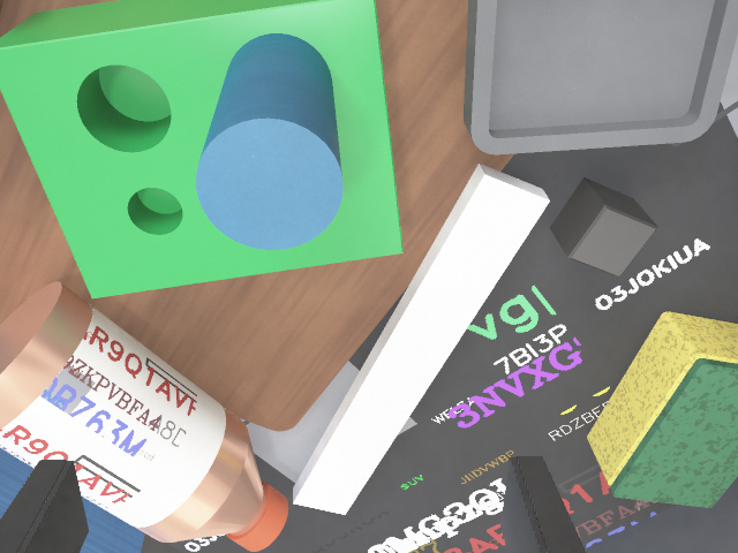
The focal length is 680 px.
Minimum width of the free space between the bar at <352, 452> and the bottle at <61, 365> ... 0.6 inches
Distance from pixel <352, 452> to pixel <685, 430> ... 6.2 inches
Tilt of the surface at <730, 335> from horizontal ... 90°
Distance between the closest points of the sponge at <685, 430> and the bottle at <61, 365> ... 6.2 inches
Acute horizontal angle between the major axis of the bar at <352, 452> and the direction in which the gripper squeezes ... 67°
